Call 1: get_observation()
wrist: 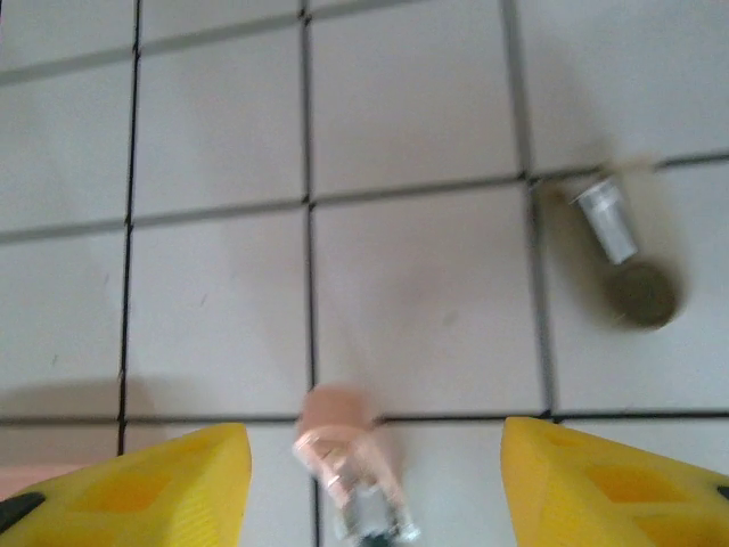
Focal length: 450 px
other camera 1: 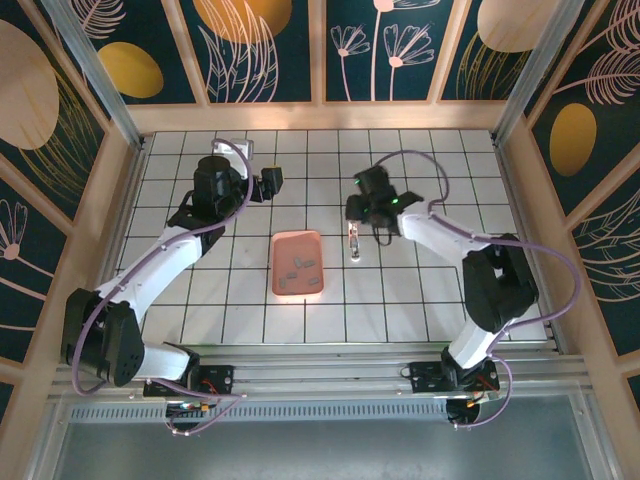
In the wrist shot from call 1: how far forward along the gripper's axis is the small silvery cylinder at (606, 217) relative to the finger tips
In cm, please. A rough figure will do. 11
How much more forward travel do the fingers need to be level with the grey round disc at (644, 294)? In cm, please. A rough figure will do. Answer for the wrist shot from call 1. 8
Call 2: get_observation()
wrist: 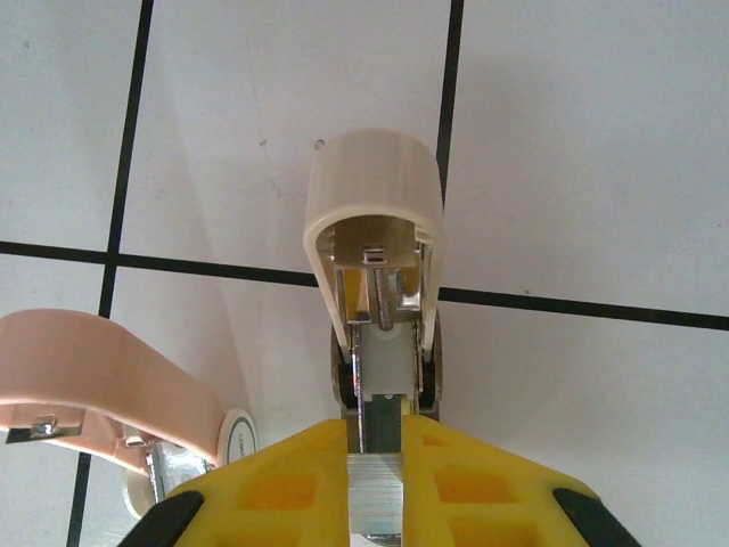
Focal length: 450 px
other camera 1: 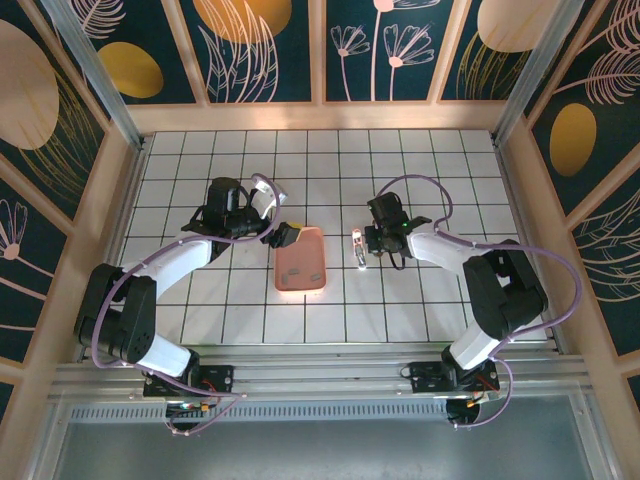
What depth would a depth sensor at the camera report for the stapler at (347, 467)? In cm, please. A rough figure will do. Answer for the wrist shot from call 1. 16
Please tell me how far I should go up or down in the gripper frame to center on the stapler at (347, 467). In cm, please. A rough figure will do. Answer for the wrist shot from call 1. down 6
